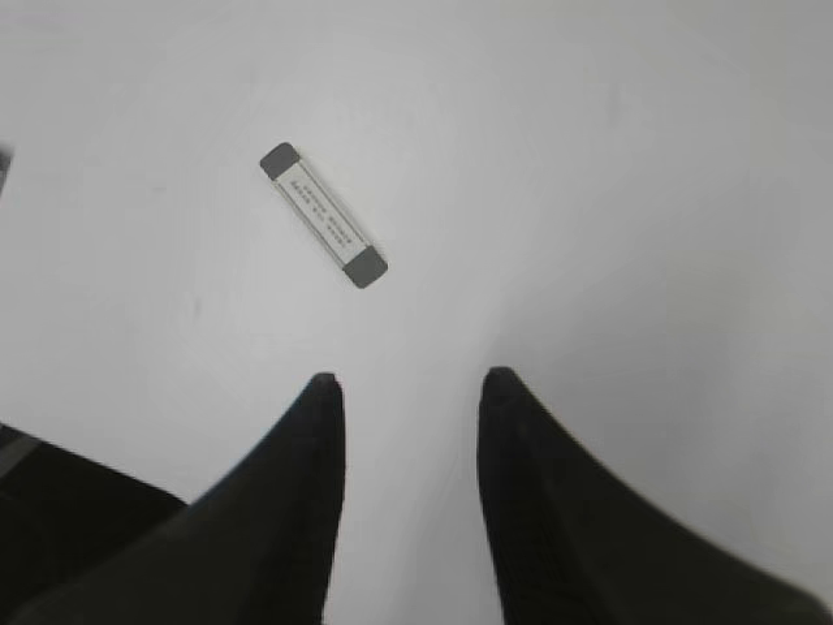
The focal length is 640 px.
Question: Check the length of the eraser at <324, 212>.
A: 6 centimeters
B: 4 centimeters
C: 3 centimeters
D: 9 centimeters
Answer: A: 6 centimeters

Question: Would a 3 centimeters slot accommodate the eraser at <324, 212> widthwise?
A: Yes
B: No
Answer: A: Yes

